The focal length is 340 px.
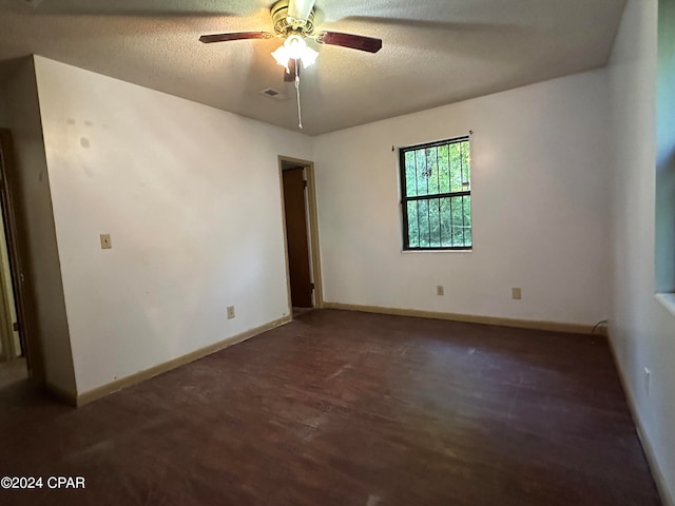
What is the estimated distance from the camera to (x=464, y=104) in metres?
3.63

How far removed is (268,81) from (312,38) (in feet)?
2.58

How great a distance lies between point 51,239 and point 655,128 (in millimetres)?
3491

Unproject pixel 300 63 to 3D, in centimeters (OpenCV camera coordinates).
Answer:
(-28, -141, 252)

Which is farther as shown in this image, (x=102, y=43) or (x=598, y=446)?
(x=102, y=43)

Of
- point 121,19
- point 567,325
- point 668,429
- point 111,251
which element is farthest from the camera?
point 567,325

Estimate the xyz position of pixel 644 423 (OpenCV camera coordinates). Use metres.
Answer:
(1.51, 0.84, 1.66)

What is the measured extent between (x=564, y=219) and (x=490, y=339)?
53.0 inches

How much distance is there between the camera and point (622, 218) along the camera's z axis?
227 cm

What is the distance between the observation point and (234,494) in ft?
4.99

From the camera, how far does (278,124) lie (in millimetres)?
4109

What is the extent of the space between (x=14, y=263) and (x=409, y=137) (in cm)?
397

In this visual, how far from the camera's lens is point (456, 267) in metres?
3.87

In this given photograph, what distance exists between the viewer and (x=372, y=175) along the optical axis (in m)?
4.33

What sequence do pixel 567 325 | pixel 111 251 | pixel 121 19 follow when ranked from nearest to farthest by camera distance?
1. pixel 121 19
2. pixel 111 251
3. pixel 567 325

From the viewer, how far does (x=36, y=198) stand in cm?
244

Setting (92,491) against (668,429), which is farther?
(92,491)

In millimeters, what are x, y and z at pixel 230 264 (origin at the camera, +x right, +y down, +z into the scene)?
(-1137, 118, 3588)

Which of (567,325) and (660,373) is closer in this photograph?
(660,373)

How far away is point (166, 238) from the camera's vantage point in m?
3.01

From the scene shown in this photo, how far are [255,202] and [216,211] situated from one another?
1.77ft

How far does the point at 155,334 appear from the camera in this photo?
291cm

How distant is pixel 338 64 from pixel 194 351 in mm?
2810
